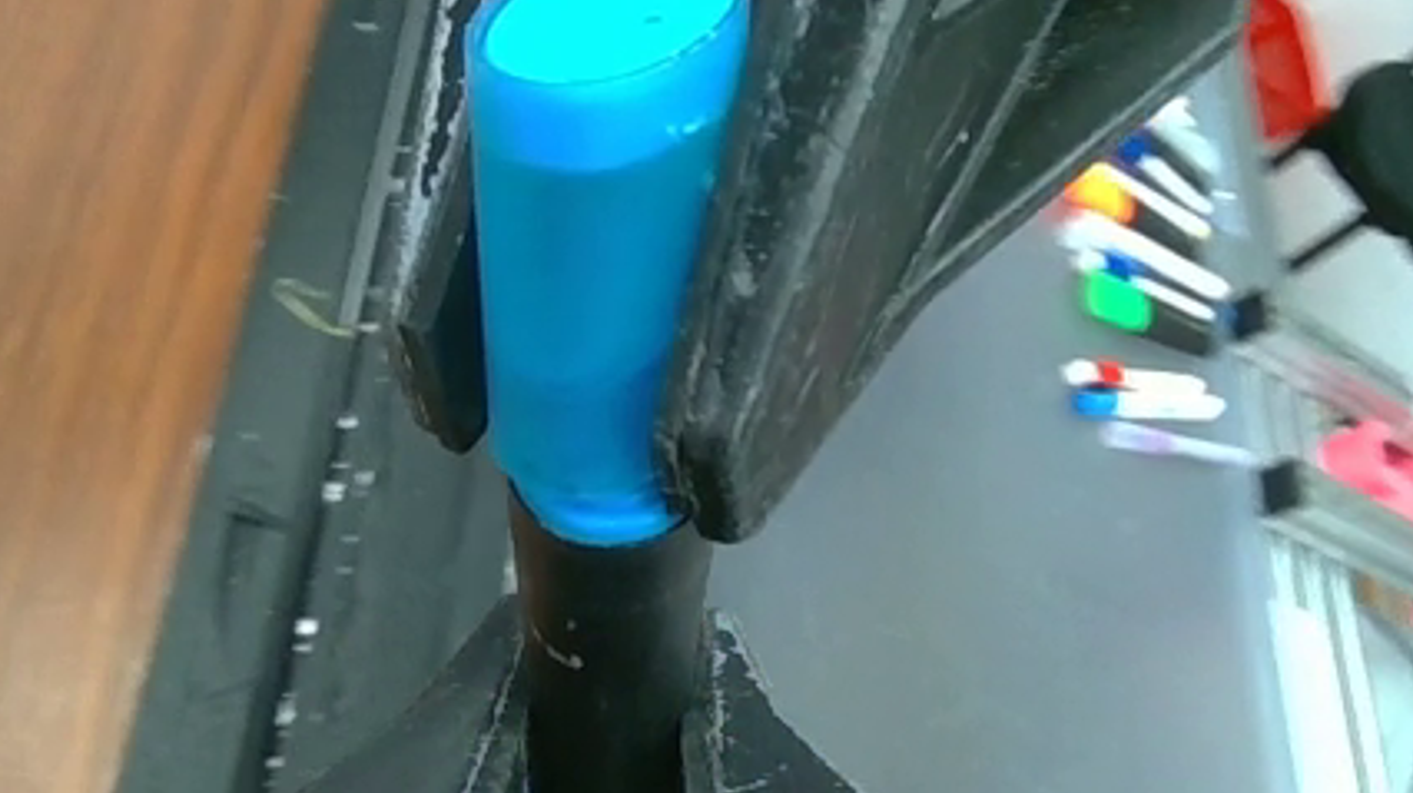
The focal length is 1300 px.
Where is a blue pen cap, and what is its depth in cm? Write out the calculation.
Position in the image: (605, 54)
Endpoints: (479, 217), (696, 248)
Size in pixels = sqrt((696 - 479)**2 + (248 - 217)**2) = 219 px
Physical size ~ 1.4 cm
Depth = focal length * physical size / size in pixels = 1300 * 1.4 / 219 = 8.3 cm
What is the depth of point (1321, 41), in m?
2.71
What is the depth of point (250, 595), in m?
0.36
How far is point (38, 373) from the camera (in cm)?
34.3
